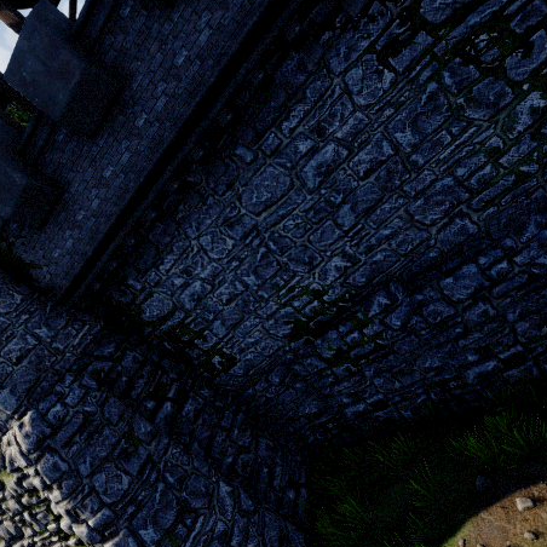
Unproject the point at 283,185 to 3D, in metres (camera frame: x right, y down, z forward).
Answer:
(0.23, -2.00, 8.72)

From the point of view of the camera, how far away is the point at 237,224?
30.9 feet

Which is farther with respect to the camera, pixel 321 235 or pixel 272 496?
pixel 272 496

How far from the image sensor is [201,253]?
9.99 m

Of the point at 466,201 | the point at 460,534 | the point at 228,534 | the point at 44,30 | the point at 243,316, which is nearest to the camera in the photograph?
the point at 44,30

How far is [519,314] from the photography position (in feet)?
29.1

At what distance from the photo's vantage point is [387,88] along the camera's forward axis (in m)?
7.42

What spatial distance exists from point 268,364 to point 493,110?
28.2 feet

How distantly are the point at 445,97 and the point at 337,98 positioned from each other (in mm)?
2040

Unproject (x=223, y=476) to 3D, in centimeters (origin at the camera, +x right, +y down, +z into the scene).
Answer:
(-136, 545, 1055)

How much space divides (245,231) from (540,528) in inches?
304

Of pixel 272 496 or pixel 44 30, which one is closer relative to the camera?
pixel 44 30

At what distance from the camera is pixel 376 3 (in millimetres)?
6698

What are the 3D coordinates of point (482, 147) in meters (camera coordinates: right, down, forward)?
(4.16, -2.54, 7.82)

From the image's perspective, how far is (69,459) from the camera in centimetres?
864

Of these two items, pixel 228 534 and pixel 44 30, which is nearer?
pixel 44 30

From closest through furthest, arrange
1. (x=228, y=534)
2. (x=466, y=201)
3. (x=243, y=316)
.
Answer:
1. (x=466, y=201)
2. (x=228, y=534)
3. (x=243, y=316)

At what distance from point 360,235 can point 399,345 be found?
119 inches

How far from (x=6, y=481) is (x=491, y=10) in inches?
591

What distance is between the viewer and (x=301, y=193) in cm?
877

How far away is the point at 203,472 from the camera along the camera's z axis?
32.0 ft

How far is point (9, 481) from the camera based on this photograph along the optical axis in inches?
394

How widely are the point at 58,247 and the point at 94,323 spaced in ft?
9.00
